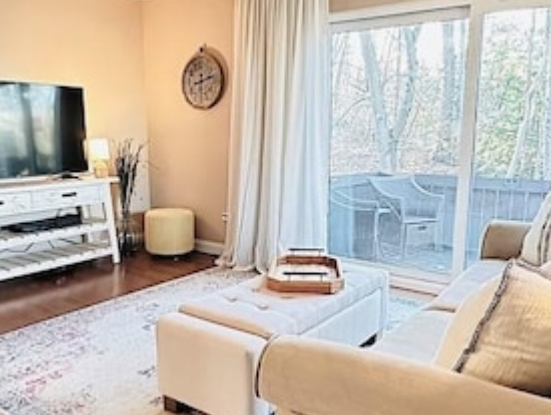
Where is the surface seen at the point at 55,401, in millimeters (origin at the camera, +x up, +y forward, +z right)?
(-872, 2269, -986)

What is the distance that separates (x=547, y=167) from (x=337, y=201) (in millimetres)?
1589

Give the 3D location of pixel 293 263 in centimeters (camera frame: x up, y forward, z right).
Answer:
(-29, 259, 9)

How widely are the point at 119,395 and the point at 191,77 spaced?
328cm

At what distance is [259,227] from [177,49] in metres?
1.95

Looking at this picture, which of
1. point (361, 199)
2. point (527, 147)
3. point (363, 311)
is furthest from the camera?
point (361, 199)

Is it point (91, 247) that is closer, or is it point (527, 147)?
point (527, 147)

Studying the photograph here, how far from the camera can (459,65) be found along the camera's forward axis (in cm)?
358

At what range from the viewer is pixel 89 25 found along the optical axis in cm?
467

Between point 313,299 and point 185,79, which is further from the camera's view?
point 185,79

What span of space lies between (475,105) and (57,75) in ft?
11.2

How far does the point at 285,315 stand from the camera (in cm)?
209

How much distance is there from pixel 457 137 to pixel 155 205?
3.15m

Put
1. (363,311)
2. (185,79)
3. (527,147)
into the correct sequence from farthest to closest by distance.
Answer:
(185,79), (527,147), (363,311)

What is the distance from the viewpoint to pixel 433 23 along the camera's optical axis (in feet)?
12.1

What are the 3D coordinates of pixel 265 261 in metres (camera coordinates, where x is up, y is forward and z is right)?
(-0.47, 4.36, -0.09)

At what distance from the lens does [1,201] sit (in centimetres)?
372

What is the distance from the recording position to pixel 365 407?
1.12 m

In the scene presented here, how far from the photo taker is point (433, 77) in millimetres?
3710

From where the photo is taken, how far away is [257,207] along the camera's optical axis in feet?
14.6

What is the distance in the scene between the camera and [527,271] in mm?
1180

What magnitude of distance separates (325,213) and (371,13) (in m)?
1.56

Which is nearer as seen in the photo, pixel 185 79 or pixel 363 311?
pixel 363 311
